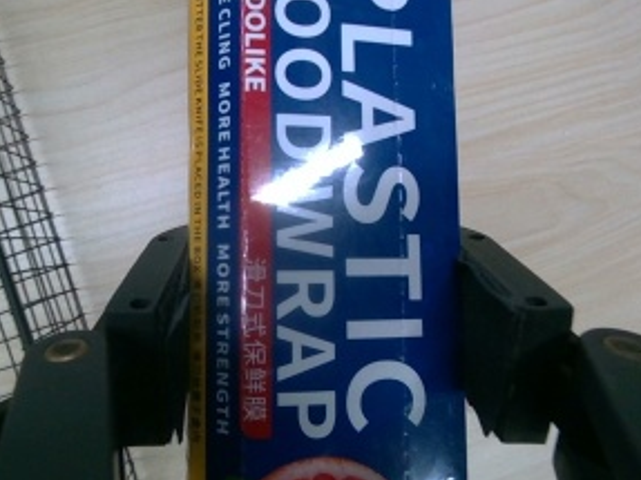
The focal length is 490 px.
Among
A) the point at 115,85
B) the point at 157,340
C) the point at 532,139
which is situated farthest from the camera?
the point at 532,139

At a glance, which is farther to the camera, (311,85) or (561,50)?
(561,50)

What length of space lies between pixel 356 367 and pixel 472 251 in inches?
1.18

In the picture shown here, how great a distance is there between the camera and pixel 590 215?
289 mm

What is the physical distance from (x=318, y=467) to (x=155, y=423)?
1.07 inches

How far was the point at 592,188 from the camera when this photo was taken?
0.950ft

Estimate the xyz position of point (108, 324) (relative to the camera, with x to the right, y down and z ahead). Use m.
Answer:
(-0.031, 0.012, 0.067)

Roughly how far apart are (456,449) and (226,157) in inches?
2.53

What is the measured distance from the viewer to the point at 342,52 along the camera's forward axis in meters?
0.09

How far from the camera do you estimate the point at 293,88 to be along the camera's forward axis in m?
0.09

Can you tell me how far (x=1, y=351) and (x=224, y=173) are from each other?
0.21 m

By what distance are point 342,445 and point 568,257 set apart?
24.7 centimetres

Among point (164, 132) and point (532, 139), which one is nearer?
point (164, 132)

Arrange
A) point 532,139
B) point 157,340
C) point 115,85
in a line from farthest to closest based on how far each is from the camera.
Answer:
point 532,139 → point 115,85 → point 157,340

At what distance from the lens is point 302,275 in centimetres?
8.3

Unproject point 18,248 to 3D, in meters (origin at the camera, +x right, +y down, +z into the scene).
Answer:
(-0.150, 0.005, 0.226)

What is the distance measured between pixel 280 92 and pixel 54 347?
5.5cm

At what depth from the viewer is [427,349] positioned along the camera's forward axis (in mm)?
87

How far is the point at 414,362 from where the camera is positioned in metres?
0.09

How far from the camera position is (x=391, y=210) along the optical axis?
0.290 ft

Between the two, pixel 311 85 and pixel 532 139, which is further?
pixel 532 139

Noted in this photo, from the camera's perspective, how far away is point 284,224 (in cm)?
8.3

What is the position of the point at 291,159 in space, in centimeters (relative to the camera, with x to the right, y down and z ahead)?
(-0.5, -1.4, 8.5)
